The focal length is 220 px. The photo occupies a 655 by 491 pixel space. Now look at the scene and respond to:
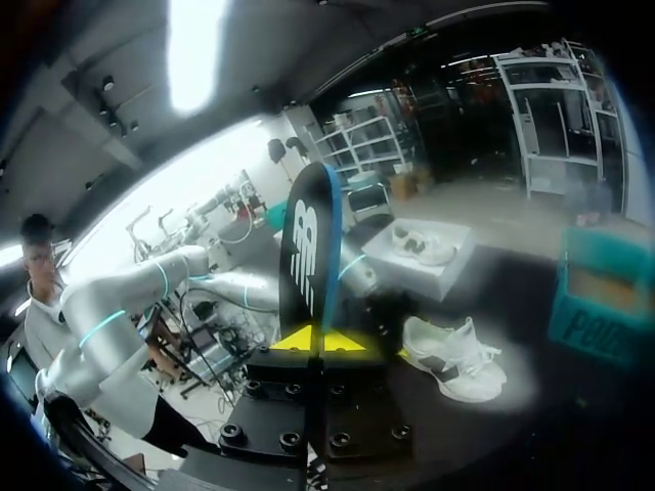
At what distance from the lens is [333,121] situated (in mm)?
4699

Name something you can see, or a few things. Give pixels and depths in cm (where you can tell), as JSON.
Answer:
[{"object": "insole", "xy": [308, 247]}, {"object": "shoe", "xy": [450, 360], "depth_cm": 33.0}]

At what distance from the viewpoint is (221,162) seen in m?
3.804

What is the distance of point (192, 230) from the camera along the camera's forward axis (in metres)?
1.256

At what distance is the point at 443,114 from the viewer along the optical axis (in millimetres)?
2914

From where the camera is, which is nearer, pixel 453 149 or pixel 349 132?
pixel 453 149

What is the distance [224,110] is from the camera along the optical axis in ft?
11.926

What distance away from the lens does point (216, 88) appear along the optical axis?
283.2 cm

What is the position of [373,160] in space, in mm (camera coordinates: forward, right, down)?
(3811, 999, -1655)

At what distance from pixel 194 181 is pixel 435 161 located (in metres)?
4.749

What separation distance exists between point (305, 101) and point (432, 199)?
12.388ft

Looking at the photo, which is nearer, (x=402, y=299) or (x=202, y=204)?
(x=402, y=299)

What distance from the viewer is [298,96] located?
4.277 meters

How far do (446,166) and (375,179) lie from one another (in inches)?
61.62

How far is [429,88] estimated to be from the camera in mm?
2759

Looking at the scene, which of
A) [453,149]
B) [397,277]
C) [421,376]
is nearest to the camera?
[421,376]

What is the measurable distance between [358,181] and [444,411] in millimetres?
3749

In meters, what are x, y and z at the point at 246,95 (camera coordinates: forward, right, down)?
(3.775, -1.674, -3.395)
